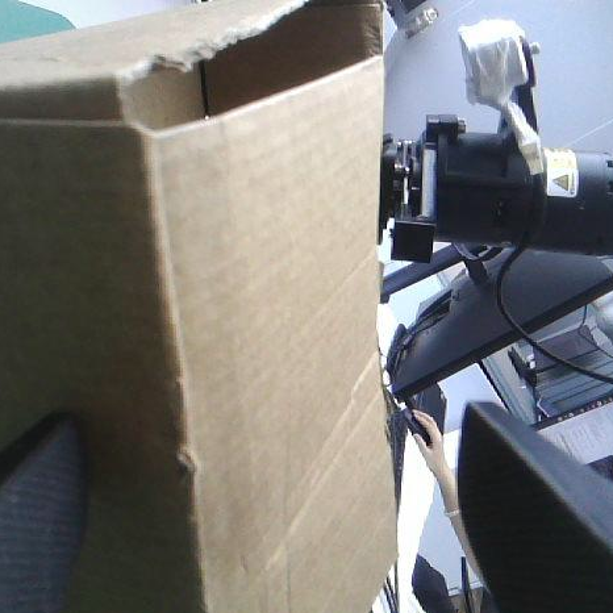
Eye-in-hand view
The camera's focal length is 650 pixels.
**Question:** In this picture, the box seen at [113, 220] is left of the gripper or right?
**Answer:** left

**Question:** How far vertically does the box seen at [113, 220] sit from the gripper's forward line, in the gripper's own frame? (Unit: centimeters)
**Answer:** up by 4.6 cm

